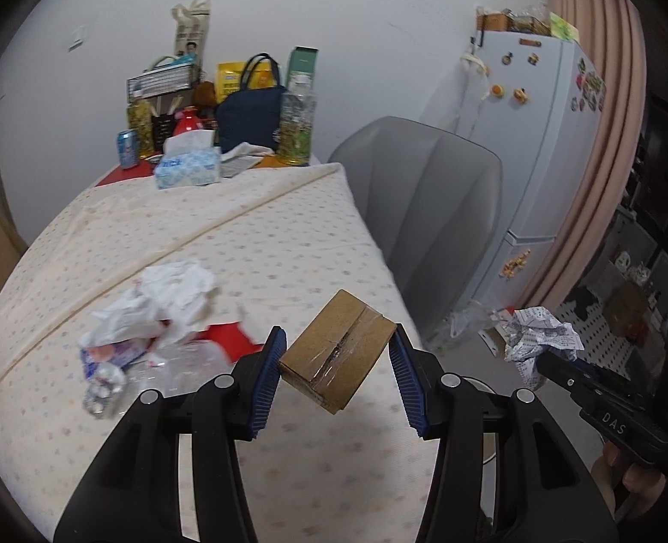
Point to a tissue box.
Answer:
(189,167)

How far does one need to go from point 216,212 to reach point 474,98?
3.719 feet

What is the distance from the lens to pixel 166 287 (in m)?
0.240

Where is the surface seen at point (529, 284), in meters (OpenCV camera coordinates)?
(1.087, 0.081, 1.168)

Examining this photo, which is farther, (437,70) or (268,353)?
(437,70)

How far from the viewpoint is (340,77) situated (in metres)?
0.835

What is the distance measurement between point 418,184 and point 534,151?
555 mm

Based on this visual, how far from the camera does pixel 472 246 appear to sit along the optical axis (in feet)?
1.661

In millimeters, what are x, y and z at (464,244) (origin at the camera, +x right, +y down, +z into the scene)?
(287, -57, 529)

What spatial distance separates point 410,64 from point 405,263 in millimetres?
877

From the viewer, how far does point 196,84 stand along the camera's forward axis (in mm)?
659

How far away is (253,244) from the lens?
0.346 metres

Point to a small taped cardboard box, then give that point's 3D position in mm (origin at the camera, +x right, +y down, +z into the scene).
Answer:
[337,349], at (1, 32, 104)

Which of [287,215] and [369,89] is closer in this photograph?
[287,215]

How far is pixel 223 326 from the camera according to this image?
0.222 m

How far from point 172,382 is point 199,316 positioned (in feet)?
0.284

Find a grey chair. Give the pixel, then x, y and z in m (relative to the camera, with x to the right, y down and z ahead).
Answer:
(420, 196), at (0.224, -0.194, 0.634)

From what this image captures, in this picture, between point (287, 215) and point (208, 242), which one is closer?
point (208, 242)

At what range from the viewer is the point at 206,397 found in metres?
0.065

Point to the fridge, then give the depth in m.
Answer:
(541,132), 0.625 m

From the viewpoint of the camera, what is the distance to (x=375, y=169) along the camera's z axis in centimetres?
67.5
